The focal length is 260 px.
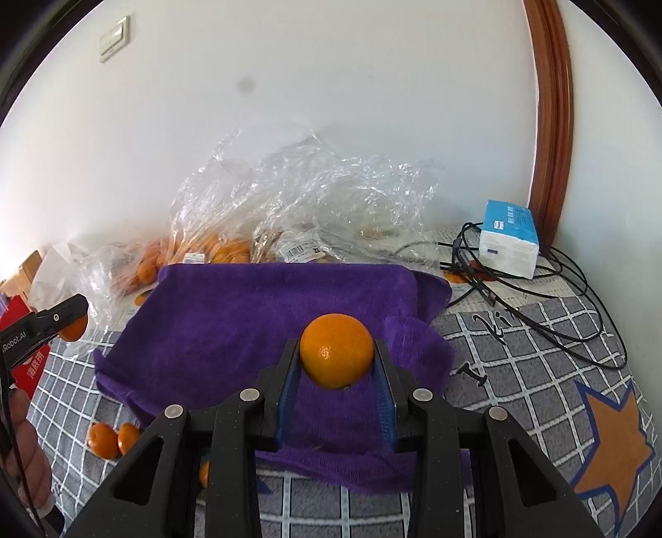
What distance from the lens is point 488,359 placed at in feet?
0.666

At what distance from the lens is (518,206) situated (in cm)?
34.1

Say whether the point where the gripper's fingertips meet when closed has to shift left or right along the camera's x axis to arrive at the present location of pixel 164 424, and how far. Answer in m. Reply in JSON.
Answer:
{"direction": "left", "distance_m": 0.051}

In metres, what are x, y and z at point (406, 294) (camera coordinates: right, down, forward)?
(0.070, 0.012, 0.245)

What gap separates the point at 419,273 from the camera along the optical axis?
279 mm

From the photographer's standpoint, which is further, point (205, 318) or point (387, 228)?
point (387, 228)

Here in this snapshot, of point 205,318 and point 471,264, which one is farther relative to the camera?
point 471,264

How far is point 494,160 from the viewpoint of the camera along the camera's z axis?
0.355 m

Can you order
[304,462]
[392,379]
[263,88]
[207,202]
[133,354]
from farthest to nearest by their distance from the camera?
1. [207,202]
2. [263,88]
3. [133,354]
4. [304,462]
5. [392,379]

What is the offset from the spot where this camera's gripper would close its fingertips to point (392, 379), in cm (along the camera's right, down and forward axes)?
(1.9, -0.2, -4.6)

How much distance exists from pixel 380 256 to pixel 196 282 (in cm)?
25.3

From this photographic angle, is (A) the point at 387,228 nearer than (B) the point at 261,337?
No

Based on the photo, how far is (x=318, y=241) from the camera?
0.323m

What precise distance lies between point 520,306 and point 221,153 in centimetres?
40.9

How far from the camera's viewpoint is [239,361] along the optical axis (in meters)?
0.233

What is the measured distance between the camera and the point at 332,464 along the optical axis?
0.424 ft

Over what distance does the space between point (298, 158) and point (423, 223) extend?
0.207 m

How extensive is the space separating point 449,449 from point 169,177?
0.519 metres

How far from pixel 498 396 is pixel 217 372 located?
10.35 inches

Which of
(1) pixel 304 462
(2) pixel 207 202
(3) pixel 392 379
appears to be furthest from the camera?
(2) pixel 207 202

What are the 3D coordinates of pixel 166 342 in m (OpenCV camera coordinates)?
(-0.208, 0.074, 0.257)

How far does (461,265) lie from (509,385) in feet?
0.575

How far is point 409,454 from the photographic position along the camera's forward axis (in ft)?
0.409

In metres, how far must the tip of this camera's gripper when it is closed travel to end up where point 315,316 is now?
0.146

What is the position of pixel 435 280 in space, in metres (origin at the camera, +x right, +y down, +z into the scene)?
(0.110, -0.002, 0.268)

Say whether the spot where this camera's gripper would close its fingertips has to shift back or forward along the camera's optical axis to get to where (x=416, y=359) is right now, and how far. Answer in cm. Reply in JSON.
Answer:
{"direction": "forward", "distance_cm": 5.2}

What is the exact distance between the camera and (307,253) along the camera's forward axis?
1.057 ft
